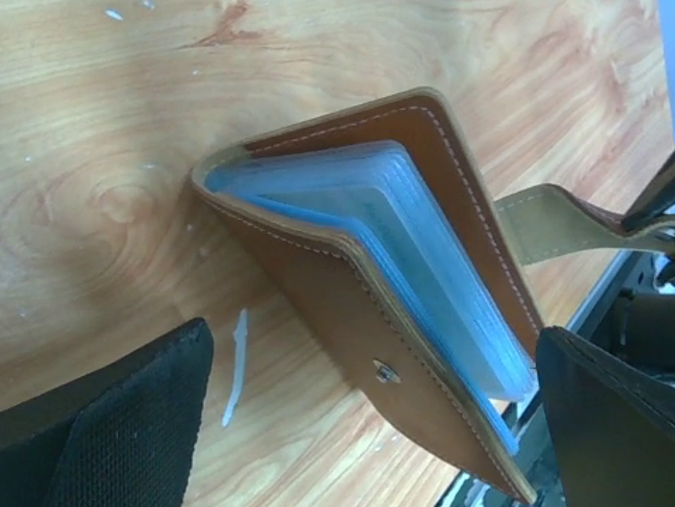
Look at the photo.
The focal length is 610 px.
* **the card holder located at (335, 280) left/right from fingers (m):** left: 0.009
